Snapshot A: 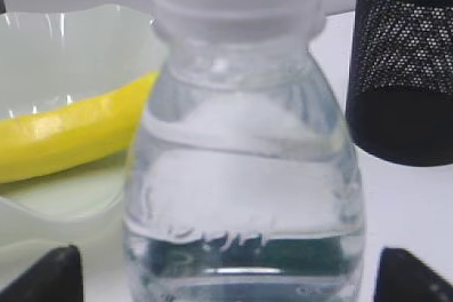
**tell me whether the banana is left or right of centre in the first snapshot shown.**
Left.

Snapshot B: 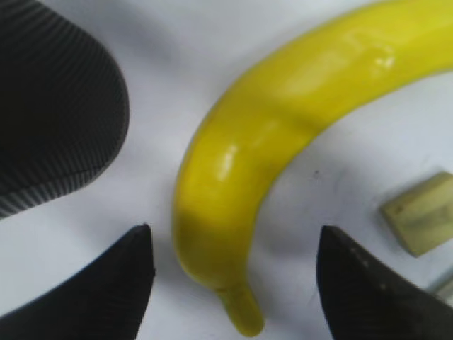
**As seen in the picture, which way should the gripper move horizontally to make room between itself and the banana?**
Left.

